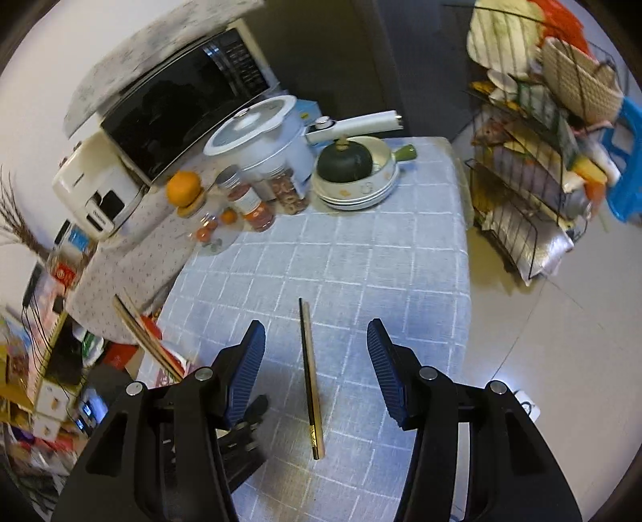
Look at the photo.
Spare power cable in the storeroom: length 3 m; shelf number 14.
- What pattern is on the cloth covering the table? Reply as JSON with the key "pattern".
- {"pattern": "grid of light lines"}
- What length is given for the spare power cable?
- 3 m
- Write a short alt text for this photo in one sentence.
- A robot gripper's black jaws reach over a kitchen table with chopsticks, bowls and jars on it.
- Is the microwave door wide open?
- No, it's closed.
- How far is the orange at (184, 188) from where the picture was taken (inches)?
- Around 16.8 inches.
